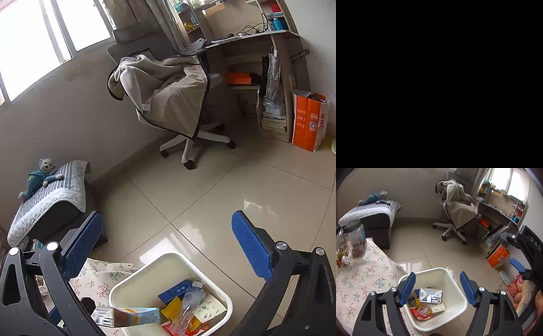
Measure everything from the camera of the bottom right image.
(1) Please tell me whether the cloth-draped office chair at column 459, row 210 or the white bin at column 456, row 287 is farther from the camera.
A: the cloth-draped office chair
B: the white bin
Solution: A: the cloth-draped office chair
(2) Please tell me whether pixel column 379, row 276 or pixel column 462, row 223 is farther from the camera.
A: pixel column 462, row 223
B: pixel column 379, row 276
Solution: A: pixel column 462, row 223
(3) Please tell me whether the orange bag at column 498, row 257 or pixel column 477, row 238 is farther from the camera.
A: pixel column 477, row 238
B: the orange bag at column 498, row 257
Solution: A: pixel column 477, row 238
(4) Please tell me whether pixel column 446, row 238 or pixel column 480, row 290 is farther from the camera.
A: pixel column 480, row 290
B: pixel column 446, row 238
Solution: B: pixel column 446, row 238
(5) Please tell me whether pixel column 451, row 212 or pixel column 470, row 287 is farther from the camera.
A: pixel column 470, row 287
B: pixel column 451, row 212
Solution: B: pixel column 451, row 212
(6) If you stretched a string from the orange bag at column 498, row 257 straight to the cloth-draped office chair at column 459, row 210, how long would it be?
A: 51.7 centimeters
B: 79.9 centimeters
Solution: B: 79.9 centimeters
